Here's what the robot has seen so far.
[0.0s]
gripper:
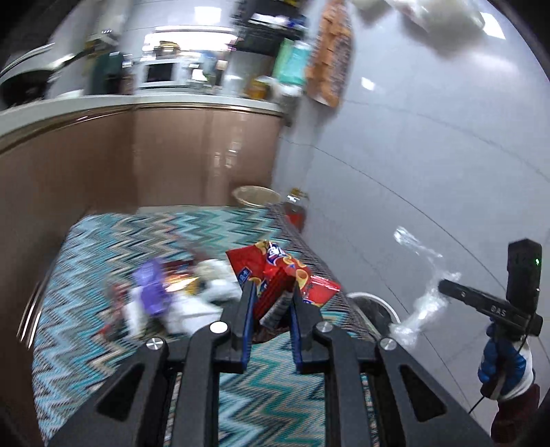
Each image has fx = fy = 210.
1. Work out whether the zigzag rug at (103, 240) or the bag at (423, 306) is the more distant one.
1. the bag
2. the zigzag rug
2.
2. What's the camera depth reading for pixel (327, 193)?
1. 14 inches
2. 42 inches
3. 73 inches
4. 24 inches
2.
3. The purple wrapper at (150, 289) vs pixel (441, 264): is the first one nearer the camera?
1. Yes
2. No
1.
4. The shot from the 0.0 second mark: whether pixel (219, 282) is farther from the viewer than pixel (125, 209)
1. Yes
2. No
2.
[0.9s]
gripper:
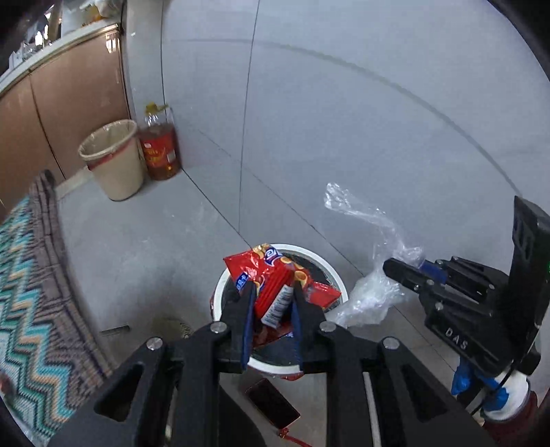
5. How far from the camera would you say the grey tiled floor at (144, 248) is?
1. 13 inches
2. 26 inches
2.
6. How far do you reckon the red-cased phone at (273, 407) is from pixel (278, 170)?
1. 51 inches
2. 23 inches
2.
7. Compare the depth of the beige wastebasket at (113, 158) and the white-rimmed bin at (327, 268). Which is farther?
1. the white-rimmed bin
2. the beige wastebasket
2.
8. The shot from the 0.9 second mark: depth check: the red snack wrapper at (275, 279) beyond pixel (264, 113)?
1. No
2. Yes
1.
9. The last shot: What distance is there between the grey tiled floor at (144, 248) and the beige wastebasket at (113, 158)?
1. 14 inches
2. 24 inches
1.
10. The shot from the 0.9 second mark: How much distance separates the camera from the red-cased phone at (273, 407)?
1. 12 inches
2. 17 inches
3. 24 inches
2.
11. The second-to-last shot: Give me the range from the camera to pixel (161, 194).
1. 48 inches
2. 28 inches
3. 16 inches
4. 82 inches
1.
